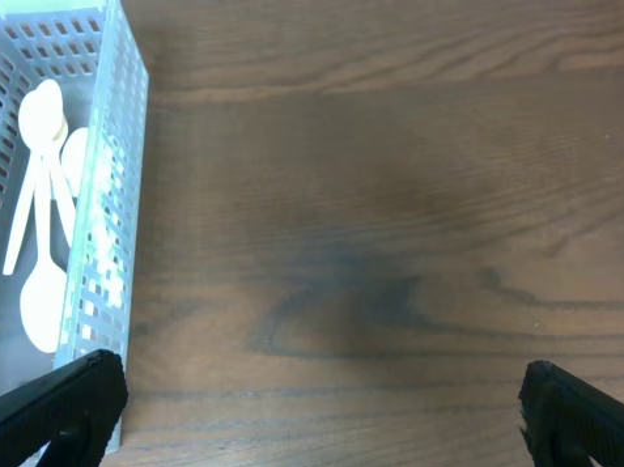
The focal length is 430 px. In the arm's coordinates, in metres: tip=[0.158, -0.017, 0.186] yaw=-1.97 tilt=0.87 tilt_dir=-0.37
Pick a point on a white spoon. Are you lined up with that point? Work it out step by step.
White spoon: pixel (42, 292)
Spot straight below the gripper: (329, 420)
Offset right in the picture ≈ -0.207 m
Offset up in the picture ≈ 0.081 m
Picture right, in the arm's axes = (cos(yaw), sin(yaw)) = (cos(-1.97), sin(-1.97)) = (-0.389, -0.921)
Picture up, in the arm's axes = (-sin(yaw), cos(yaw)) = (0.921, -0.389)
Move = offset right * picture right + offset up * picture up = -0.207 * (-0.389, -0.921) + 0.081 * (0.921, -0.389) = (0.155, 0.159) m
New position = tip + move = (0.158, -0.017) + (0.155, 0.159) = (0.313, 0.142) m
Length of the move = sqrt(0.155^2 + 0.159^2) = 0.222 m
Lined up (within 0.02 m)? 0.222 >= 0.02, so no
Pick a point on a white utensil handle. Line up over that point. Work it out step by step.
White utensil handle: pixel (28, 185)
Spot straight below the gripper: (329, 420)
Offset right in the picture ≈ -0.241 m
Offset up in the picture ≈ 0.168 m
Picture right, in the arm's axes = (cos(yaw), sin(yaw)) = (cos(-1.97), sin(-1.97)) = (-0.389, -0.921)
Picture up, in the arm's axes = (-sin(yaw), cos(yaw)) = (0.921, -0.389)
Move = offset right * picture right + offset up * picture up = -0.241 * (-0.389, -0.921) + 0.168 * (0.921, -0.389) = (0.248, 0.157) m
New position = tip + move = (0.158, -0.017) + (0.248, 0.157) = (0.406, 0.140) m
Length of the move = sqrt(0.248^2 + 0.157^2) = 0.294 m
Lined up already (within 0.02 m)? 0.294 >= 0.02, so no
